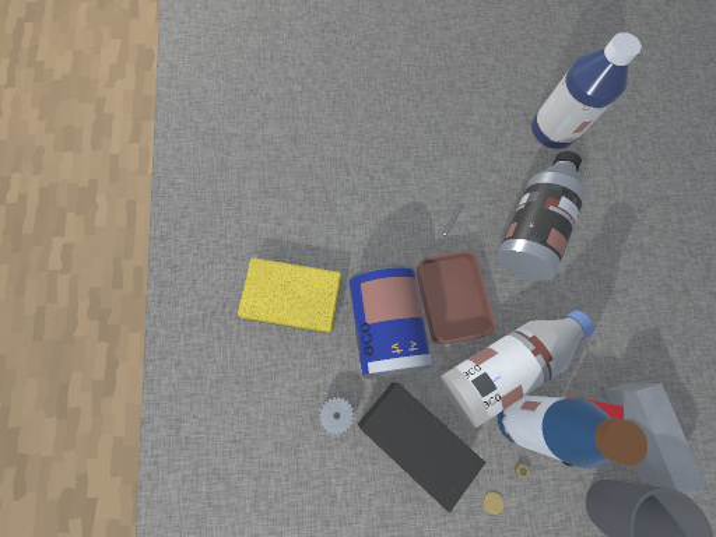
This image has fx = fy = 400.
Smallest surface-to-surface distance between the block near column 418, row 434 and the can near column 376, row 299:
0.8 centimetres
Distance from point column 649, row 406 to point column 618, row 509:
10.7 centimetres
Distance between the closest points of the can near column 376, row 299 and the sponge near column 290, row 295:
1.1 centimetres
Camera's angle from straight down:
16°
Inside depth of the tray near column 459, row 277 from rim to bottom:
1.8 centimetres
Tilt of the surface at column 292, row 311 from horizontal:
0°
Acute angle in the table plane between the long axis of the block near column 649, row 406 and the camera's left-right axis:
76°
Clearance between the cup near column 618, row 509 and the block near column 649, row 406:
1.3 centimetres
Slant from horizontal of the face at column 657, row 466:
89°
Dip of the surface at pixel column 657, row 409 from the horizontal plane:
0°
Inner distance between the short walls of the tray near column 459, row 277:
9.5 centimetres
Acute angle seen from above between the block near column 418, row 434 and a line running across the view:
42°
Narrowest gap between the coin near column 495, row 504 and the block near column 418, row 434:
3.8 centimetres
